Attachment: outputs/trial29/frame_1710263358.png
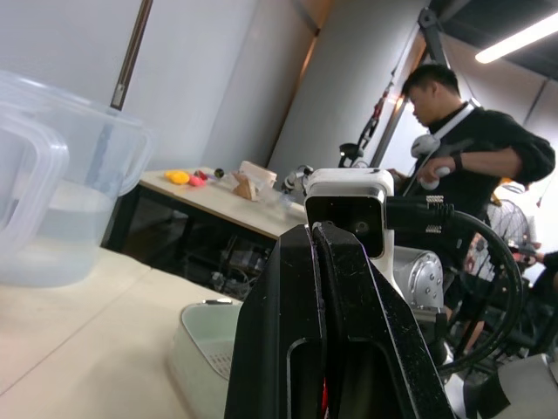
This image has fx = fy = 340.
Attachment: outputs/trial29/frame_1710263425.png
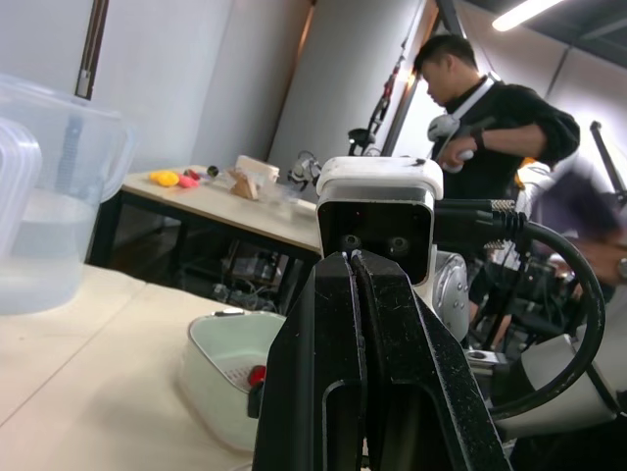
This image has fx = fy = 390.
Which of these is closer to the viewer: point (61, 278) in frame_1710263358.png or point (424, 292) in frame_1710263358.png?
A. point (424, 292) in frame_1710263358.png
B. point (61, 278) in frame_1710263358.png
A.
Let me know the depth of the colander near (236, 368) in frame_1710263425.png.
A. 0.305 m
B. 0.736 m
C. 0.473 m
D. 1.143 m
C.
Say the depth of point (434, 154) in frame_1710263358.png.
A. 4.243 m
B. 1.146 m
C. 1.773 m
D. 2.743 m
B.
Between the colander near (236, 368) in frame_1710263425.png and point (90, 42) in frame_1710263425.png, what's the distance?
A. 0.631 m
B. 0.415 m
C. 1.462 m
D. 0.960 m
D.
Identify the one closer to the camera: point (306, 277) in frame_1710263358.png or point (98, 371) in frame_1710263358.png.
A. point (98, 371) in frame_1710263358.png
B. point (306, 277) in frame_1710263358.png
B.
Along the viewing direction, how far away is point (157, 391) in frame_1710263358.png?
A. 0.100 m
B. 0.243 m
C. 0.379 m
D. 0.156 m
C.
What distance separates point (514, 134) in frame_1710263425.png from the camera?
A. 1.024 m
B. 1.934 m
A.
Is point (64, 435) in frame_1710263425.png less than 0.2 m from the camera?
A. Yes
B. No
B.
